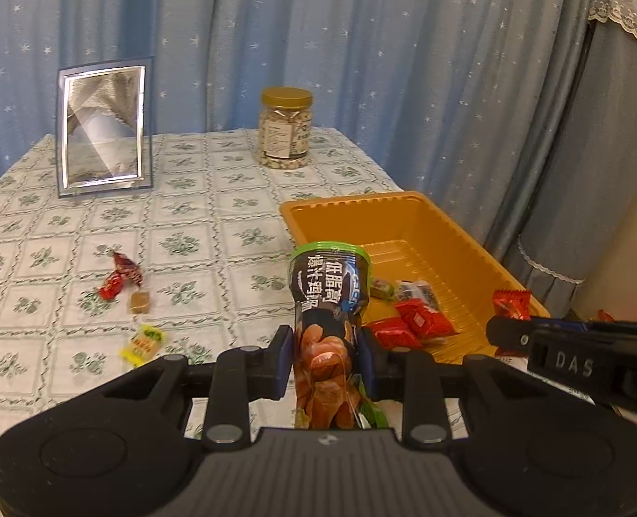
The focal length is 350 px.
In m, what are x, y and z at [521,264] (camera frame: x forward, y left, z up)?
(1.241, -0.816, -0.027)

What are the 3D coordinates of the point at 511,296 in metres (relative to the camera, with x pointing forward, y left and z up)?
(0.196, -0.121, -0.025)

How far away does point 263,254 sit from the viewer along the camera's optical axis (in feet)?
1.417

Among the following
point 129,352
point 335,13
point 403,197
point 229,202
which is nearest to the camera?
point 129,352

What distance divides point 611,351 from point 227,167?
0.620 metres

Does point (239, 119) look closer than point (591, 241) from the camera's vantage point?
Yes

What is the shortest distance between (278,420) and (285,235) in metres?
0.259

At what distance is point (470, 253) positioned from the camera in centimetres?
39.1

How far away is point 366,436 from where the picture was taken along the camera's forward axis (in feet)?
0.200

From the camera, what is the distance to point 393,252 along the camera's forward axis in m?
0.468

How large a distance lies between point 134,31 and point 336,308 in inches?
33.16

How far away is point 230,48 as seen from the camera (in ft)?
2.226

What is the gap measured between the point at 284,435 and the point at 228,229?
421 mm

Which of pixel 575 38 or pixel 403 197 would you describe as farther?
pixel 575 38

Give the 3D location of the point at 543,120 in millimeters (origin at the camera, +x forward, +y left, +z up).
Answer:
(1036, -842, 514)

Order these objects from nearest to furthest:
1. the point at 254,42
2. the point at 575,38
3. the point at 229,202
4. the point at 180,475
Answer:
the point at 180,475
the point at 229,202
the point at 254,42
the point at 575,38

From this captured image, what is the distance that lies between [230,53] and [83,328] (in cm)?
66.9

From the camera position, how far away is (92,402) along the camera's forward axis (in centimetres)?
6.2

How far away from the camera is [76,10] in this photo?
0.488m

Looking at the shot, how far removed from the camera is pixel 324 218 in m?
0.432

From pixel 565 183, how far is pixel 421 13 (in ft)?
2.491

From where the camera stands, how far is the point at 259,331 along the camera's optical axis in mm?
337

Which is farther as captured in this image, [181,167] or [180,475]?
[181,167]
